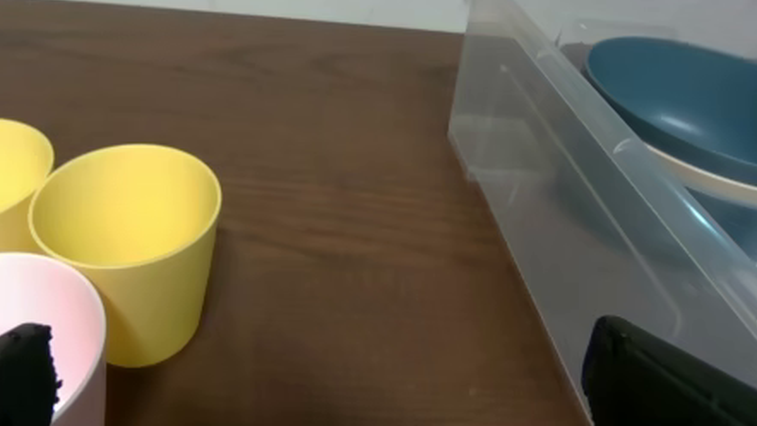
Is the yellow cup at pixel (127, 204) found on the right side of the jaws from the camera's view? no
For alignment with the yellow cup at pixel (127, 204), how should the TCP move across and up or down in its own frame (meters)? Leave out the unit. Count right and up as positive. -0.089, -0.071
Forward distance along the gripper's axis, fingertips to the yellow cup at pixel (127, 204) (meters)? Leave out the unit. 0.164
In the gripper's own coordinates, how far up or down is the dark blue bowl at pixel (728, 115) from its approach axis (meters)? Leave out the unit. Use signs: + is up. -0.079
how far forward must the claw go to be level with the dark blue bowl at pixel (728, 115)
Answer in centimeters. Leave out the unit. 30.2
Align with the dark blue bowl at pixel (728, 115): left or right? right
